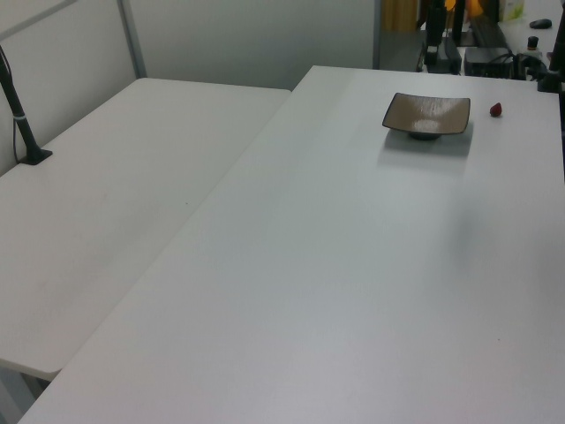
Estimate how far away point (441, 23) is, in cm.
95.8
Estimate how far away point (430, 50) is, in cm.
100.0
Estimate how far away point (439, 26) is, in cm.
96.0
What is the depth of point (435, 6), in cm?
97.5
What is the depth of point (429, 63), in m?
1.014
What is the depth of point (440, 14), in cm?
95.2
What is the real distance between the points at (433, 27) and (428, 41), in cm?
2.5
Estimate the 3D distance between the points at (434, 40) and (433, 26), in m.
0.024
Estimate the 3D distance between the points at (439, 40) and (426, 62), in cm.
5.3
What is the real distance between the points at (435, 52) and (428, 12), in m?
0.074
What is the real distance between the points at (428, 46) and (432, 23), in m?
0.051
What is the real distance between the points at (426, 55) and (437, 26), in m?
0.062
